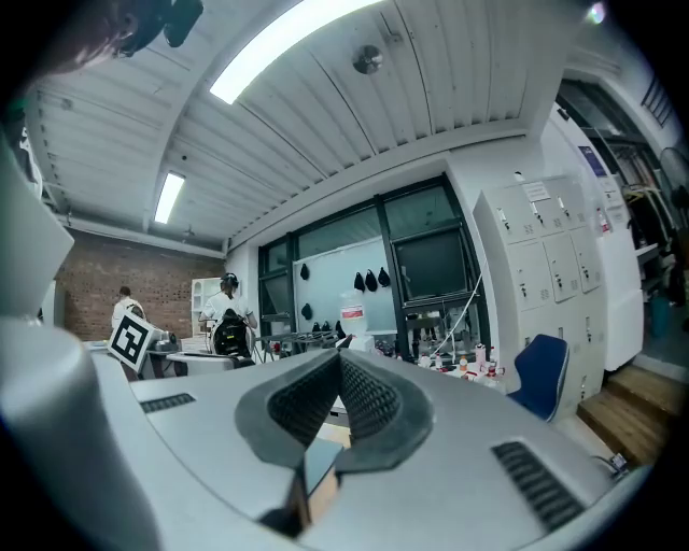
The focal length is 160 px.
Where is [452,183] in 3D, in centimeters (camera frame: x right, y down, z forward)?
(130.1, -102.7, 157.7)

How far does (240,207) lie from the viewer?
2.410 metres

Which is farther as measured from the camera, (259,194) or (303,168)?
(259,194)

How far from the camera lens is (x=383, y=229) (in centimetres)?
202.8

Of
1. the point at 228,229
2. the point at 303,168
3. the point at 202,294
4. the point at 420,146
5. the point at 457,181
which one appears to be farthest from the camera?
the point at 228,229

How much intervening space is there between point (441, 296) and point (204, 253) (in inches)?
177.07

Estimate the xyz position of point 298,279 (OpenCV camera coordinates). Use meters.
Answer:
(-0.745, 0.151, 2.729)

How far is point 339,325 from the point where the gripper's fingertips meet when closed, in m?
2.225

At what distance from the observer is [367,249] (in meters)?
2.190

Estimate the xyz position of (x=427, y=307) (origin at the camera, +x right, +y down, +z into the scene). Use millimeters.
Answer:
(938, 405, 1648)

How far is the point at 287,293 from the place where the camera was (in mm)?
2728

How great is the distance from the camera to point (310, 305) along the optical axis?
2.527m

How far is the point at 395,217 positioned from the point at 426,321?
54.99 inches

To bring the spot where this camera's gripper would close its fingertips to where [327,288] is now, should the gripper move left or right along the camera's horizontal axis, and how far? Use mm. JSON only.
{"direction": "left", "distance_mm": 211}

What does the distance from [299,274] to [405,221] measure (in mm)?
1856

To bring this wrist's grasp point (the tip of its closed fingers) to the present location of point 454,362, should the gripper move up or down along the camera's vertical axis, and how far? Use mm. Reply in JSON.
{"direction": "down", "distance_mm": 938}

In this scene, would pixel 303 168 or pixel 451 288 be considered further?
pixel 303 168

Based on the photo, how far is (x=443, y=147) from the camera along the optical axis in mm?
1434

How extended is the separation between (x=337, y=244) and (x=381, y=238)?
721 millimetres

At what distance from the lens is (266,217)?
9.030 feet

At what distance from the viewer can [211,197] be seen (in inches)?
78.88

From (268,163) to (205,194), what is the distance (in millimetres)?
1190

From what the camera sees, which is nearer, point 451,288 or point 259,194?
point 451,288

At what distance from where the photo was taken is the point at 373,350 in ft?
5.020

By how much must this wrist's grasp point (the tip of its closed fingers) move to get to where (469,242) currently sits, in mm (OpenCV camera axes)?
(1386, -353, 1384)

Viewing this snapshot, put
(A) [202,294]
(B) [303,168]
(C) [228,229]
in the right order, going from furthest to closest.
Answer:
(C) [228,229] → (A) [202,294] → (B) [303,168]

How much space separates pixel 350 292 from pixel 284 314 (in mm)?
1737
